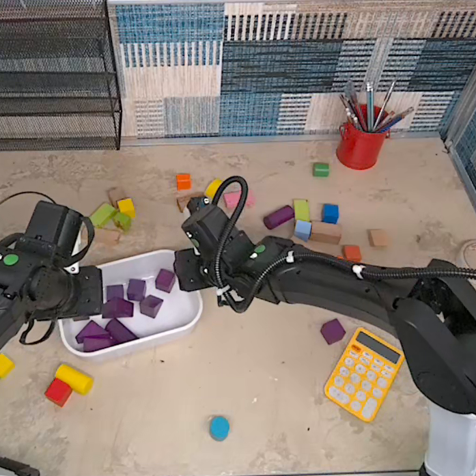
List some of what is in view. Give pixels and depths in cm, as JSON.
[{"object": "red cube block", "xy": [59, 392], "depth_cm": 85.9}, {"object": "blue round block", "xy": [220, 427], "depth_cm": 81.3}, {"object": "yellow calculator", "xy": [362, 380], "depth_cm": 86.2}, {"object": "purple cube by calculator", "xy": [334, 334], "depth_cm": 91.5}, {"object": "yellow cylinder block", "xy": [83, 384], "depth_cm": 85.5}, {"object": "lime green brick", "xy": [103, 214], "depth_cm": 108.8}]
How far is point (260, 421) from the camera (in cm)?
83.3
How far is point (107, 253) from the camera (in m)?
1.04
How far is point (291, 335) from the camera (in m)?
0.93
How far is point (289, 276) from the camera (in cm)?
63.4
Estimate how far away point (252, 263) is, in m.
0.67
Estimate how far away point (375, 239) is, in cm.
104.4
